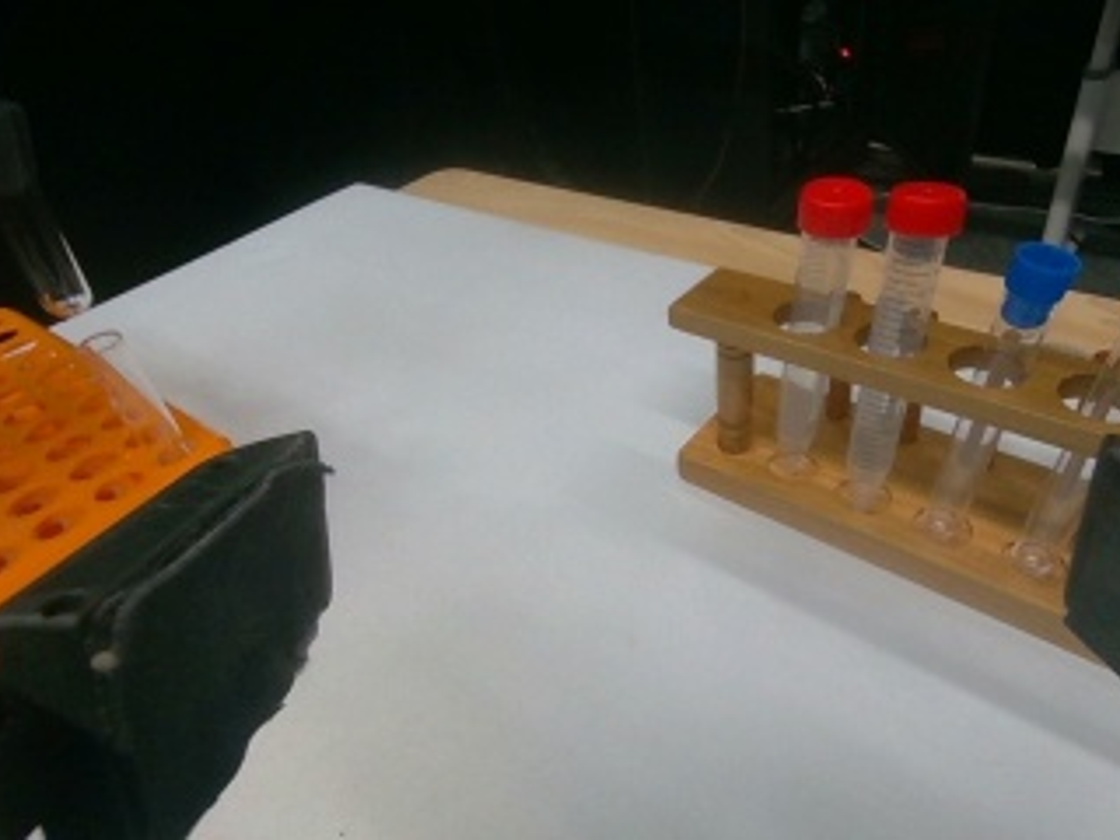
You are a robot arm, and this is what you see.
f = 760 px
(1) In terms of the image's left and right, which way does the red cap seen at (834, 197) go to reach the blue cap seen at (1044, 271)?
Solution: right
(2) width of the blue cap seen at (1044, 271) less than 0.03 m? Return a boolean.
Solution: true
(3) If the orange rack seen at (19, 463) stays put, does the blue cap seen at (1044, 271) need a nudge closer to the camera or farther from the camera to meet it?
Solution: farther
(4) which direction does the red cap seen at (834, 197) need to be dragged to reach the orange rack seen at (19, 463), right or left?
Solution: left
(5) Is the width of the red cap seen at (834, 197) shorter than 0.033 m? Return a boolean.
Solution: true
